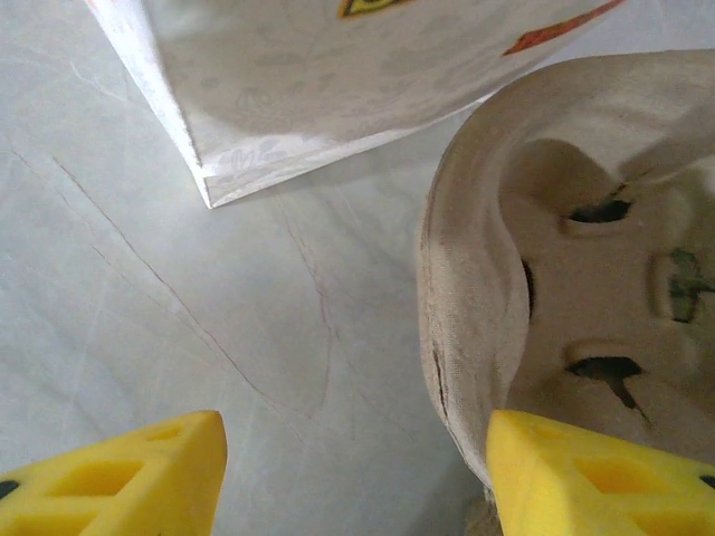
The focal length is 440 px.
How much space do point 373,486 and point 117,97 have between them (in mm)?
160

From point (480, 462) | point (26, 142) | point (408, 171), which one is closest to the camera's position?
point (480, 462)

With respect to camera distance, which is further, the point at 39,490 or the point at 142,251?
the point at 142,251

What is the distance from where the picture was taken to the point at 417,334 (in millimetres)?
166

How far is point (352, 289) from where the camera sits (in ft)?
0.523

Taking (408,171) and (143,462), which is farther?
(408,171)

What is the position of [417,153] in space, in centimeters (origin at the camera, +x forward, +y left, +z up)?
(16.6, -2.5, 4.4)

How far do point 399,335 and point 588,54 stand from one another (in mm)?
147

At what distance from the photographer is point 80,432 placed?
13.6 cm

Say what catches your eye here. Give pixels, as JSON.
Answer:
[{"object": "moulded pulp cup carrier", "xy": [558, 280]}, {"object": "white paper bag", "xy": [335, 78]}]

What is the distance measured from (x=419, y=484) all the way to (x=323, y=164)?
0.124 metres

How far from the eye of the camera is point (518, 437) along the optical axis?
0.077 m

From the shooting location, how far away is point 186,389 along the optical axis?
0.144 metres

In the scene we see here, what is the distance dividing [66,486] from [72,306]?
3.36 inches

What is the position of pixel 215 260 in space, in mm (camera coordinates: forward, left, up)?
(147, 46, 3)

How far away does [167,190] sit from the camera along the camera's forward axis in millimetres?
143

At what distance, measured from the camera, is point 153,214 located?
0.142 m

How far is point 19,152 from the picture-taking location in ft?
0.432
